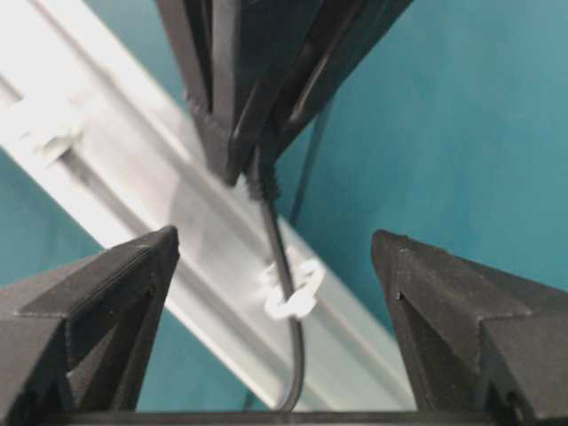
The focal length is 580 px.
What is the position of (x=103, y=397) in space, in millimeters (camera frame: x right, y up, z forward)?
(-36, -36, 118)

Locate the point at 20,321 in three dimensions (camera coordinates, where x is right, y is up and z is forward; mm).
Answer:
(-41, -16, 92)

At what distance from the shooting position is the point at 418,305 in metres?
0.120

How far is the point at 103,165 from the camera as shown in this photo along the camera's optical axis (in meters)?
0.239

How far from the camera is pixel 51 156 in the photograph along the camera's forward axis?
22.3 cm

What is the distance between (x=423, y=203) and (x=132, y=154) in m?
0.149

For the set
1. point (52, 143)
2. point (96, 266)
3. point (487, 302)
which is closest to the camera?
point (487, 302)

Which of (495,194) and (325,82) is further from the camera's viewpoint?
(495,194)

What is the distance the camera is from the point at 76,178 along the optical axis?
0.238 m

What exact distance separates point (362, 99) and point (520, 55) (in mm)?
93

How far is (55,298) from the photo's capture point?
0.333 ft

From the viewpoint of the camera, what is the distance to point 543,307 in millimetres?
95

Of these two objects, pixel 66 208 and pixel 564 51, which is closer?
pixel 66 208

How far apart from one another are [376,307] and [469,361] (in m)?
0.201

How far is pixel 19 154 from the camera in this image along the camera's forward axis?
8.78 inches

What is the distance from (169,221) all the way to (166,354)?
6.5 cm

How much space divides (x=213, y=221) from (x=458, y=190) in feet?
0.443

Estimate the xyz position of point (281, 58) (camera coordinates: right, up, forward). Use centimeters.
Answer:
(0.0, 3.8, 13.4)

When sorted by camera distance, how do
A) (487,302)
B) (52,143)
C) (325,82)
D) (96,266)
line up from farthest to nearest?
1. (52,143)
2. (325,82)
3. (96,266)
4. (487,302)

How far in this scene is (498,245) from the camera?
309mm

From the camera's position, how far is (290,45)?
0.131 m

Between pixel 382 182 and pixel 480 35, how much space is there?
94mm

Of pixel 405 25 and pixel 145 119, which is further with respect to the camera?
pixel 405 25
